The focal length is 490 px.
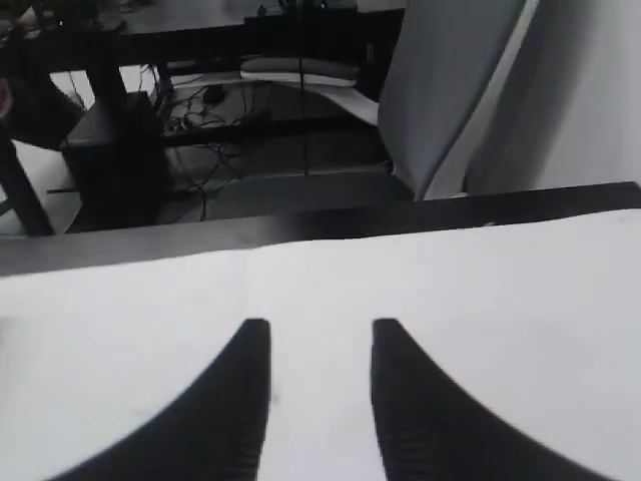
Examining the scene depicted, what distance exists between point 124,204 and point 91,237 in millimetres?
1227

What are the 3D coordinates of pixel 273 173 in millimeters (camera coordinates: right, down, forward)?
(-186, -184, 2000)

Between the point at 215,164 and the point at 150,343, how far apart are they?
1.76 m

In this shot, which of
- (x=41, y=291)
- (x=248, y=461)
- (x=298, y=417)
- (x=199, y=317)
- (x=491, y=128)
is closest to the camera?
(x=248, y=461)

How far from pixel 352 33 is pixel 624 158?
2.347 ft

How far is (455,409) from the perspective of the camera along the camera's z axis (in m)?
0.08

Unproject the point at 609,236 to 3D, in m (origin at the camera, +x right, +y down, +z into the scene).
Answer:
(0.266, 0.017, 0.454)

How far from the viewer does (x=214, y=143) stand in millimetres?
2201

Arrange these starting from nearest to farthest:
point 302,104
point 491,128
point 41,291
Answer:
1. point 41,291
2. point 491,128
3. point 302,104

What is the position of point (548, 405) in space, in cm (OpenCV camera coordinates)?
(14.9, 12.1, 32.2)

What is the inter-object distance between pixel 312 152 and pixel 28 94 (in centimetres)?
103.3

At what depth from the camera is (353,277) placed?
431 mm

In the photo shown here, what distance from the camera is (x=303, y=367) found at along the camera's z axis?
35.8 centimetres

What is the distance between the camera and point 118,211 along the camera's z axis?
166.9 centimetres

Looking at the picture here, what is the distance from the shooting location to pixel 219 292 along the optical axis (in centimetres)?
42.7

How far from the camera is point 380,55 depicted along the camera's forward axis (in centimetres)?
115.3

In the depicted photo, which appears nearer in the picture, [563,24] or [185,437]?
[185,437]

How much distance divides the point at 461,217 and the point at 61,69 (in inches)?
42.47

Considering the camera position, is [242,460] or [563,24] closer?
[242,460]

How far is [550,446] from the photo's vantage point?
29.9 cm

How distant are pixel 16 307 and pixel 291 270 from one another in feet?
0.79

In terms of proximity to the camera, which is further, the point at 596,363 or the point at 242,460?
the point at 596,363

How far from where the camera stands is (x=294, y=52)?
1.14 meters
